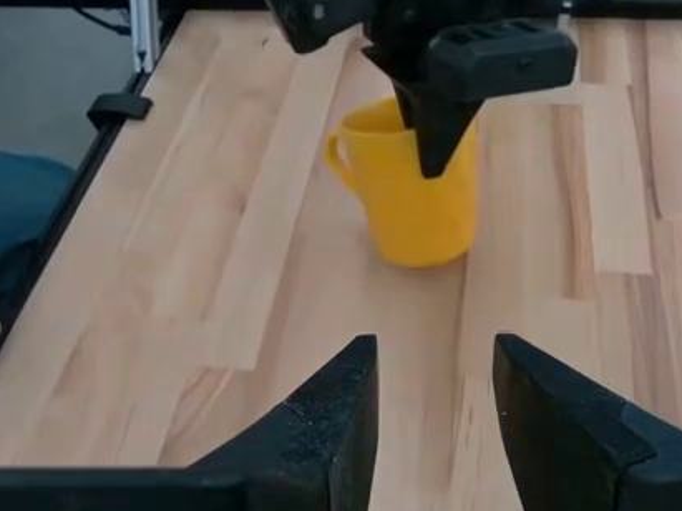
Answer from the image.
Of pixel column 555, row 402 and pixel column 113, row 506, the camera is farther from pixel column 555, row 402.
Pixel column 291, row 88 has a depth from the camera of 53.3 cm.
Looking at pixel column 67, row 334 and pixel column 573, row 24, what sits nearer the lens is pixel column 67, row 334.
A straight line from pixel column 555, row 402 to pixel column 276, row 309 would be 33.7 cm long.
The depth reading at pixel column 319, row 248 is 42.5 cm.
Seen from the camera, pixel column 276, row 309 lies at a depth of 40.1 cm.
